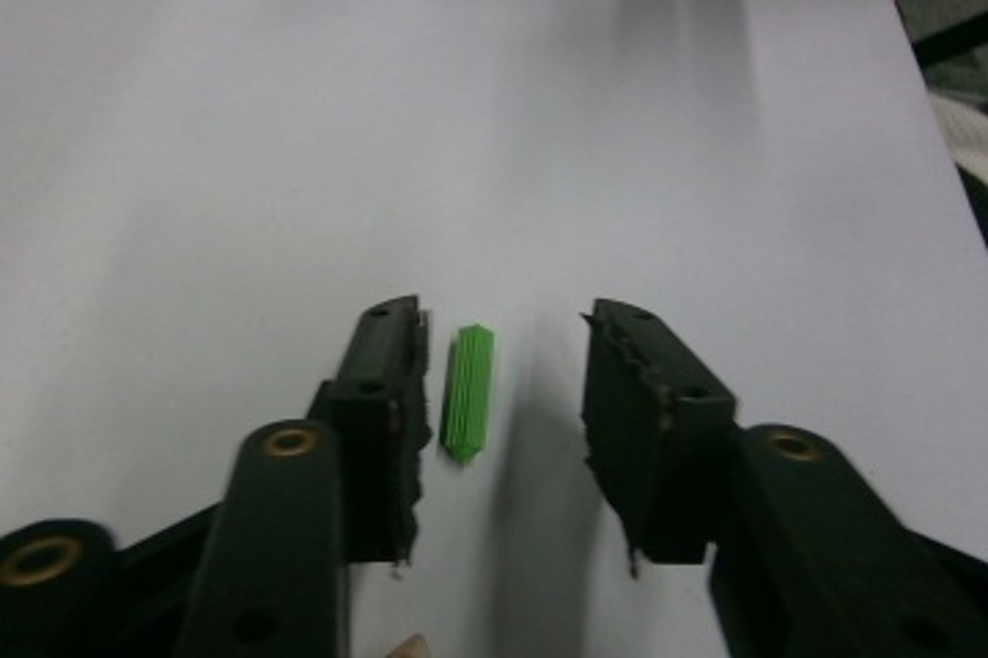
At its longest, the small ribbed green plug measures roughly 0.03 m.
